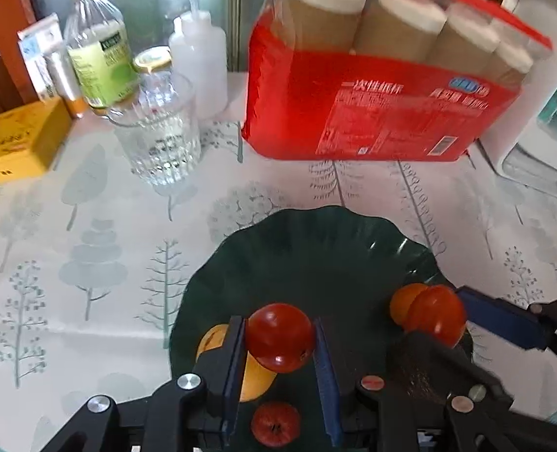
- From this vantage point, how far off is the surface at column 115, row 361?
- 20.0 cm
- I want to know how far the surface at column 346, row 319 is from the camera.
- 23.1 cm
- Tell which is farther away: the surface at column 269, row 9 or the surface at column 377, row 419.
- The surface at column 269, row 9
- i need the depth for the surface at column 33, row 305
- 21.1 cm
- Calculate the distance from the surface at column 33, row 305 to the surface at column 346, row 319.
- 29.3 cm
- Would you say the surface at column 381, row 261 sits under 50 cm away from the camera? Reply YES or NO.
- YES
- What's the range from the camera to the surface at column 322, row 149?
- 30.0 cm
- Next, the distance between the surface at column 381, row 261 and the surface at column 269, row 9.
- 22.2 cm
